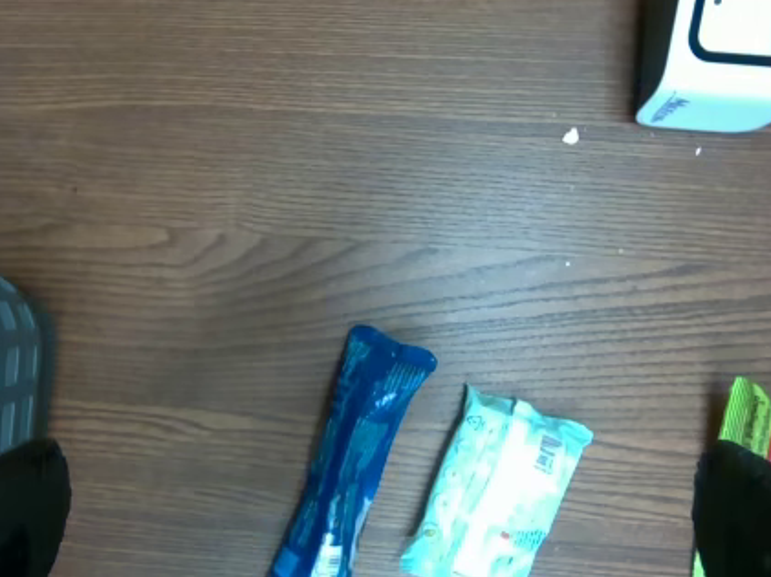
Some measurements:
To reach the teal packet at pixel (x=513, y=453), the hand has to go right.
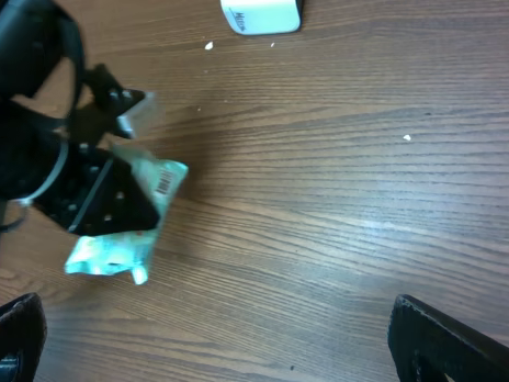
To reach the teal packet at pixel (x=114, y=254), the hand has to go left.
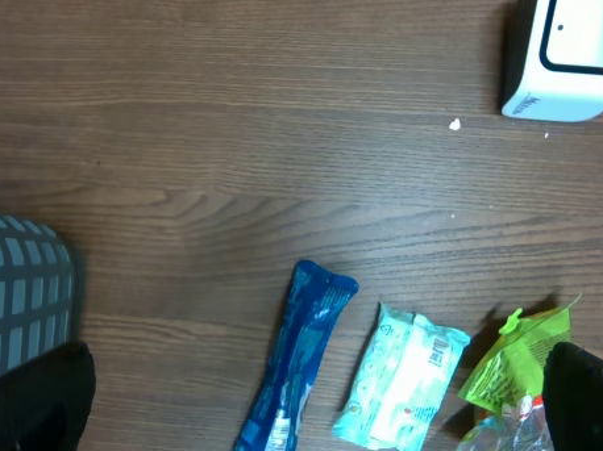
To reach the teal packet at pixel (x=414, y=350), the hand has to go right.
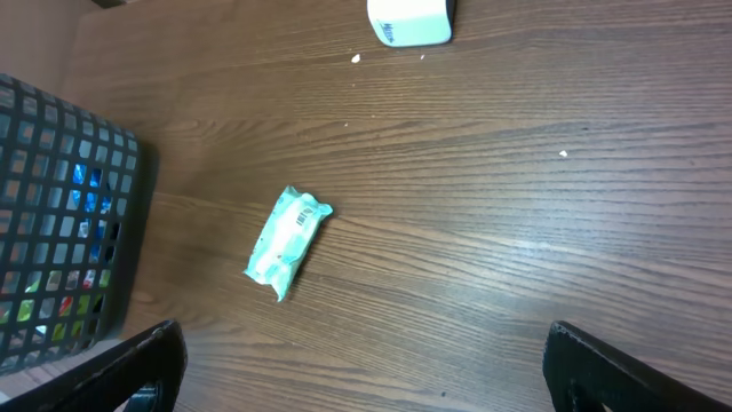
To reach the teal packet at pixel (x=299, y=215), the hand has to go left.
